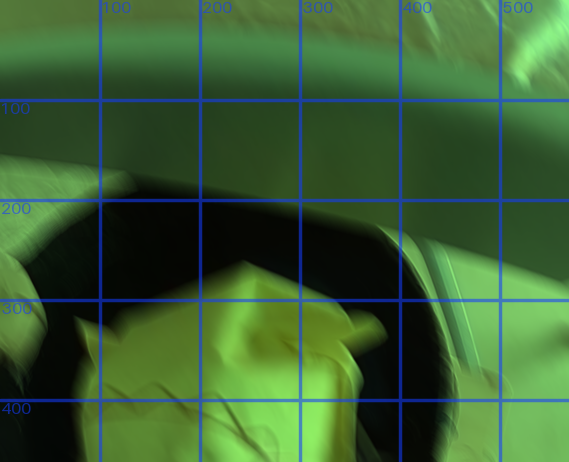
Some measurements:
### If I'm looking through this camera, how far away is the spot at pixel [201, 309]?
9.9cm from the camera.

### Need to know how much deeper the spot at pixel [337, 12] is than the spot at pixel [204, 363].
Roughly 2.3cm farther from the camera.

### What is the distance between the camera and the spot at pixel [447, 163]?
Looks like 7.6cm.

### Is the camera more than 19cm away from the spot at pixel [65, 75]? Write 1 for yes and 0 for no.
0

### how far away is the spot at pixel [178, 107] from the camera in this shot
I'd estimate 8.5cm.

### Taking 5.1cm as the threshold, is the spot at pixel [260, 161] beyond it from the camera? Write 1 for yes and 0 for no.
1

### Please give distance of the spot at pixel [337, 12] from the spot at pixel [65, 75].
It comes to 6.8cm.

